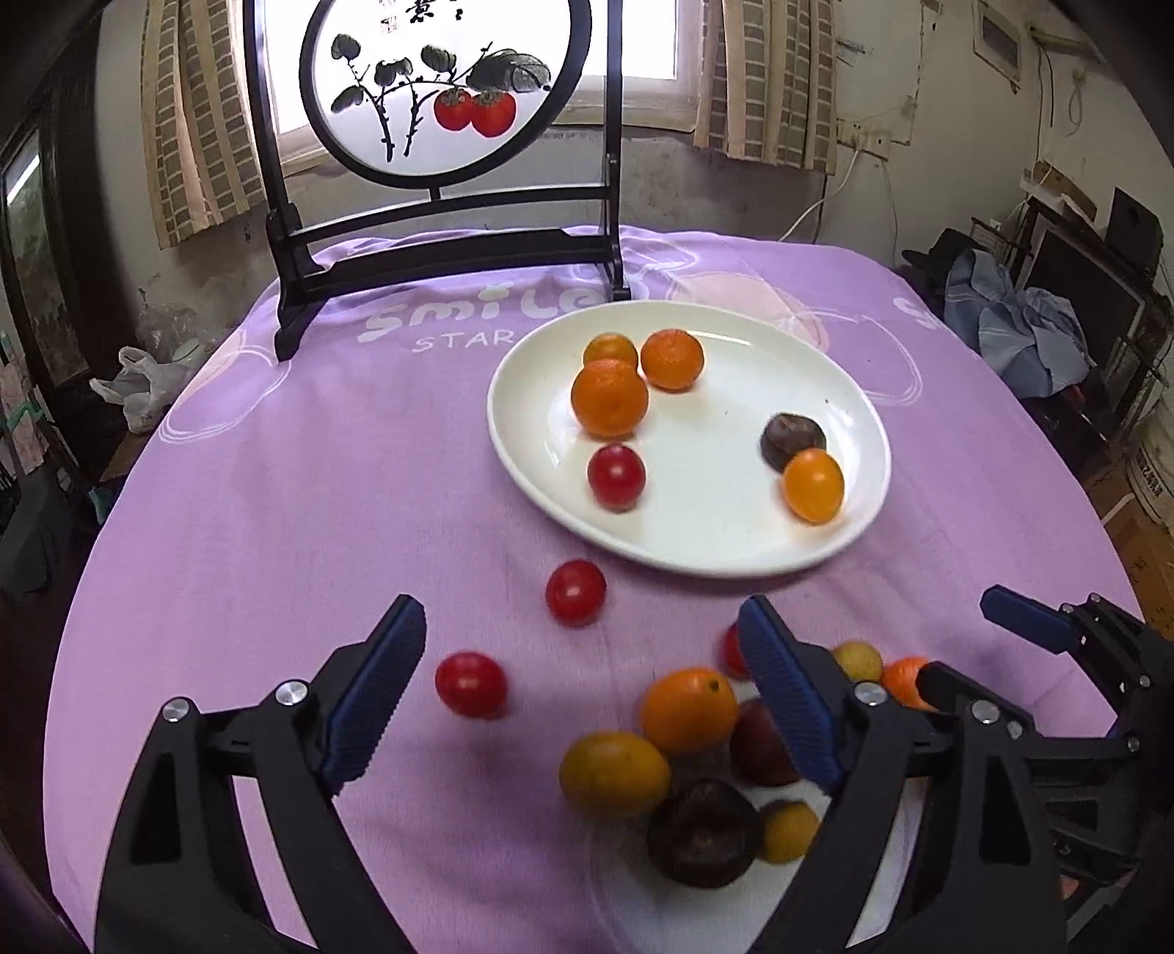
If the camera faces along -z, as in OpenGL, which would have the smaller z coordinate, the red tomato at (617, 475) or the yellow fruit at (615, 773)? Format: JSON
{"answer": "the red tomato"}
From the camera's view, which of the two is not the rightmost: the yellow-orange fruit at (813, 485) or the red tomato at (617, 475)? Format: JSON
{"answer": "the red tomato"}
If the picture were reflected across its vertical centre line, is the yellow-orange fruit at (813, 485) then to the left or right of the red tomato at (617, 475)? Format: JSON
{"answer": "left"}
